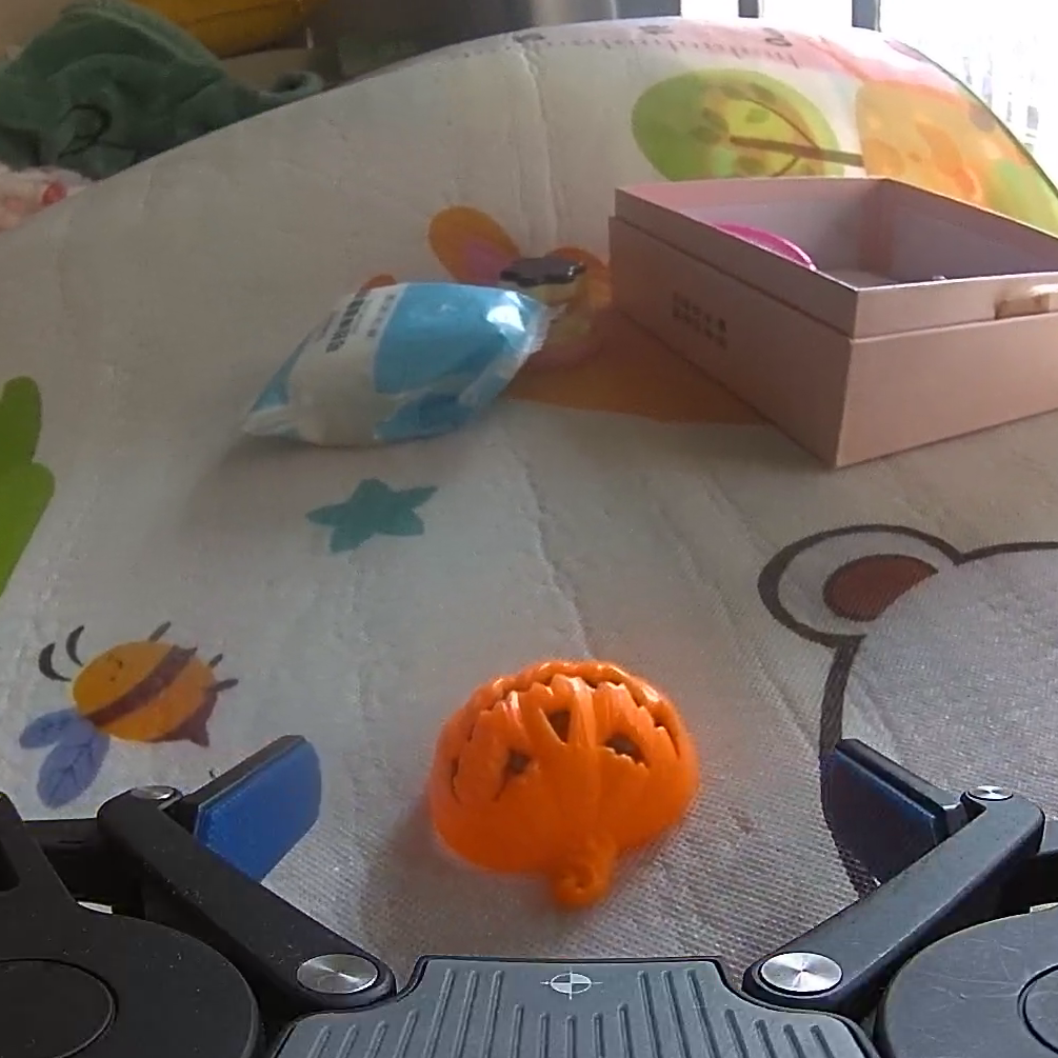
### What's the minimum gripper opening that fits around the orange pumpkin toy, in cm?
approximately 5.4 cm

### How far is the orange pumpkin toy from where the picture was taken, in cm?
approximately 14.8 cm

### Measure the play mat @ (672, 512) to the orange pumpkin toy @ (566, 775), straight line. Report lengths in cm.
approximately 13.2 cm

